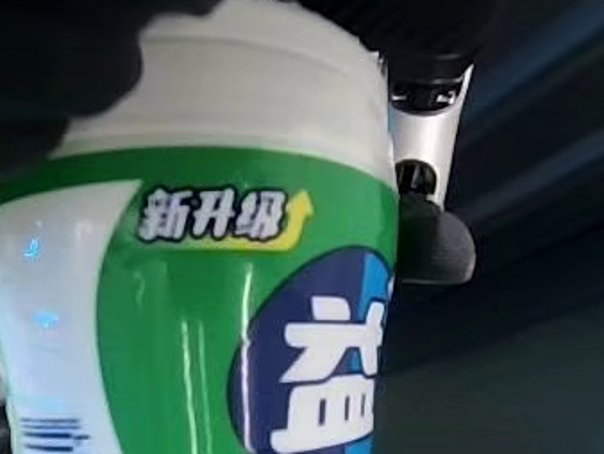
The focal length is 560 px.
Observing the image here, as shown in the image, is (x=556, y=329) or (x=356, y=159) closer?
(x=356, y=159)

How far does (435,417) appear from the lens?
57.7 cm

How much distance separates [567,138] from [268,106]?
0.414 meters

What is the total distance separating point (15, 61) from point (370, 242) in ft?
0.147

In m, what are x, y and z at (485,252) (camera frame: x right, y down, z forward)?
(0.173, 0.027, 0.551)

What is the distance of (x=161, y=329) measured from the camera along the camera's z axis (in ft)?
0.203

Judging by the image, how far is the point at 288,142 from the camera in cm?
6.8

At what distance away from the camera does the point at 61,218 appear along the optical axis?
0.212 ft

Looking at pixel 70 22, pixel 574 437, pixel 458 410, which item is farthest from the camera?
pixel 458 410

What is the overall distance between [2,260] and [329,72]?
0.046 meters

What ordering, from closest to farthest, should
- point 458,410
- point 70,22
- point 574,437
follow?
point 70,22, point 574,437, point 458,410

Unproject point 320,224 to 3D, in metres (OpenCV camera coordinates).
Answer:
(0.002, 0.000, 0.069)

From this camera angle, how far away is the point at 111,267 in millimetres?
63

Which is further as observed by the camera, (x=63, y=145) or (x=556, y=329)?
(x=556, y=329)

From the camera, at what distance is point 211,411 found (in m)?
0.062

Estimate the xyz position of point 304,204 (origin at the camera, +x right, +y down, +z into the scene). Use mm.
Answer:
(0, -3, 68)

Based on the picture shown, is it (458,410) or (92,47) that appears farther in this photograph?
(458,410)

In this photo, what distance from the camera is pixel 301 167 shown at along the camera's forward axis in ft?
0.224

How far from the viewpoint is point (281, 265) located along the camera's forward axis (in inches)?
2.59

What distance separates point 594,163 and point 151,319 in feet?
1.512

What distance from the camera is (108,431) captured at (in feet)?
0.201

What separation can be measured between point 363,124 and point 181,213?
0.089ft

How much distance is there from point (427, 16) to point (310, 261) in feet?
0.116
